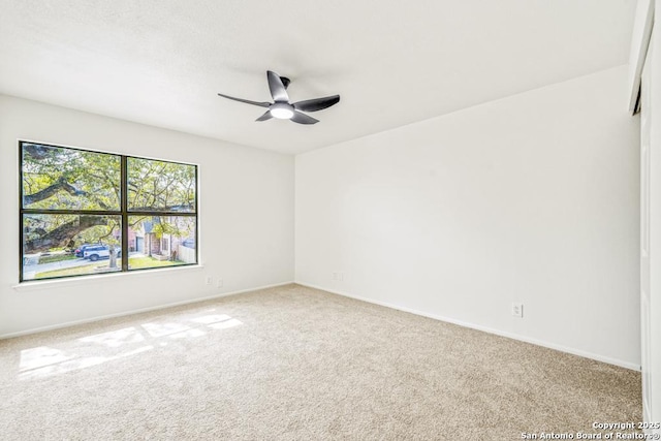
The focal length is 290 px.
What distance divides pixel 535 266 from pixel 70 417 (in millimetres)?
3684

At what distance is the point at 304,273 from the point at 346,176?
192 cm

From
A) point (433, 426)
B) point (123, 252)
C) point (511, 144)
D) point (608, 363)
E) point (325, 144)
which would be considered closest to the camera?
point (433, 426)

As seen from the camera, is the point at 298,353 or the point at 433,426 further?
the point at 298,353

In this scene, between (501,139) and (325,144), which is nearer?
(501,139)

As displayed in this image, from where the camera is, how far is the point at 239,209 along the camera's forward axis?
4.67 metres

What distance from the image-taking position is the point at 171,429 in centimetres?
168

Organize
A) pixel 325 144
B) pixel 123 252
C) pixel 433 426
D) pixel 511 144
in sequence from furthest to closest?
pixel 325 144, pixel 123 252, pixel 511 144, pixel 433 426

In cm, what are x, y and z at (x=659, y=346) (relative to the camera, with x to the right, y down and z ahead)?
(131, 50, 117)

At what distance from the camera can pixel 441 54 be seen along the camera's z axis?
2.17 meters

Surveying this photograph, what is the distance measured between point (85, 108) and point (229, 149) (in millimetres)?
1749

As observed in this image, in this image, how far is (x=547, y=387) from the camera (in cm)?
205

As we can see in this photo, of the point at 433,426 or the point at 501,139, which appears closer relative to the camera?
the point at 433,426

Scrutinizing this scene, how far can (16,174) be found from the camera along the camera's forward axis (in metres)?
2.96

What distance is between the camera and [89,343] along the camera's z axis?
2.81 m

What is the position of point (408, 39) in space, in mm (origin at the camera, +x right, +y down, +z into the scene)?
(528, -1224, 1996)

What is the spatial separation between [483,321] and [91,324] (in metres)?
4.28

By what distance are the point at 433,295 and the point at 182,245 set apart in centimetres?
345

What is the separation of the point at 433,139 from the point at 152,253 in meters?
3.88

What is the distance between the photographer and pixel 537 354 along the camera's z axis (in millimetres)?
2525

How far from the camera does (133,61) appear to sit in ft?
7.38

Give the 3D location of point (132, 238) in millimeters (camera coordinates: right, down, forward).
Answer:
(-2519, 224, 3754)

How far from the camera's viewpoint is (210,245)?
434cm
